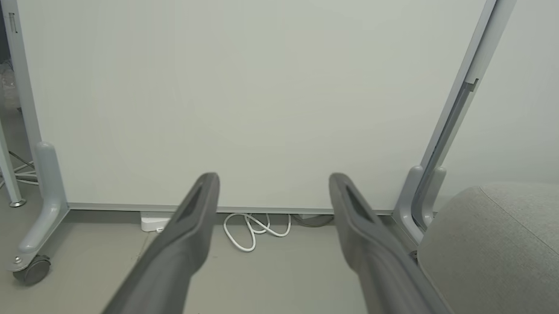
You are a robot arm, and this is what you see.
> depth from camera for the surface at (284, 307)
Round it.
roughly 25 inches
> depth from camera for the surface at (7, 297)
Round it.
roughly 23 inches
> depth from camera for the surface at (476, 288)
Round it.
roughly 19 inches
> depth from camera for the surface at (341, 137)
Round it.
roughly 30 inches
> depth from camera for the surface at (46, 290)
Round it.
roughly 24 inches
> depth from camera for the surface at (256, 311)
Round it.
roughly 25 inches
